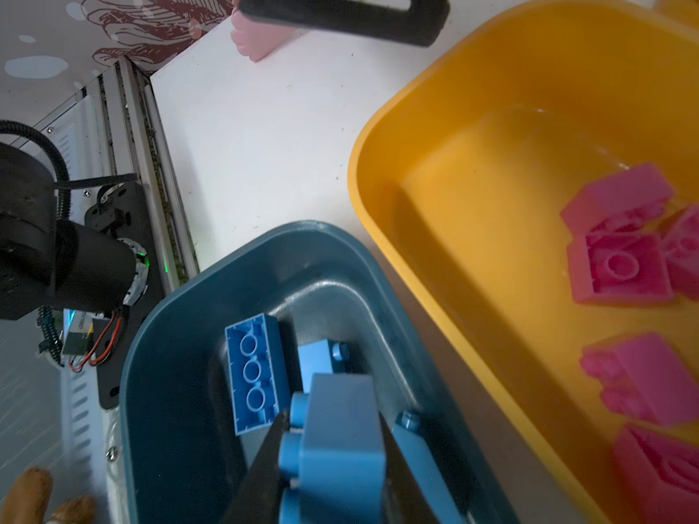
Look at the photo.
> Pixel (588, 436) or pixel (389, 81), which one's closer?
Pixel (588, 436).
> Taking 0.1 metres as the threshold, is pixel (491, 88) beyond it from the camera?
Yes.
> What distance is pixel (98, 174) from the camera at, in meters?
0.316 metres.
> From the camera, how far is pixel (528, 114), in meters?
0.214 metres.
> Pixel (472, 177) vs pixel (147, 293), which is nearer the lens?
Pixel (472, 177).
